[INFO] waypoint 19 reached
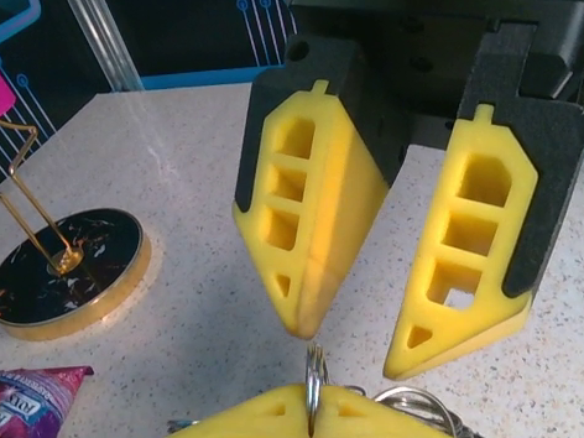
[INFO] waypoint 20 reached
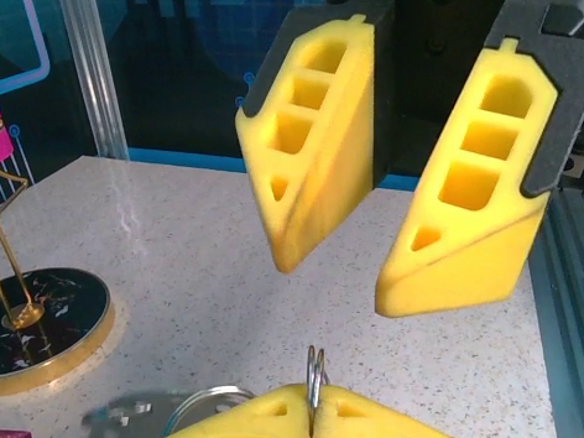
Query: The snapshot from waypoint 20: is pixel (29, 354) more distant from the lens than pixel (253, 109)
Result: Yep.
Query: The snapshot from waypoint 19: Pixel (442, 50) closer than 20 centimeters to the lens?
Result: Yep.
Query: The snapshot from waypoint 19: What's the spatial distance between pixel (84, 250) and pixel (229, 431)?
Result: 44.2 centimeters.
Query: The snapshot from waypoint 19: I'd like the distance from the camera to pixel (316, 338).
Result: 35.8 centimeters.
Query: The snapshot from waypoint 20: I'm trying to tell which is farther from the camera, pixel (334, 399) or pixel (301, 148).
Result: Pixel (301, 148).
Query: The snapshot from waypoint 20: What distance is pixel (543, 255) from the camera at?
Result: 53.8 centimeters.
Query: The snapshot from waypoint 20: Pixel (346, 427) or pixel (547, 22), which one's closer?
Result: Pixel (346, 427).
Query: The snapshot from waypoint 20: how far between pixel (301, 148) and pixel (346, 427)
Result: 6.5 centimeters.
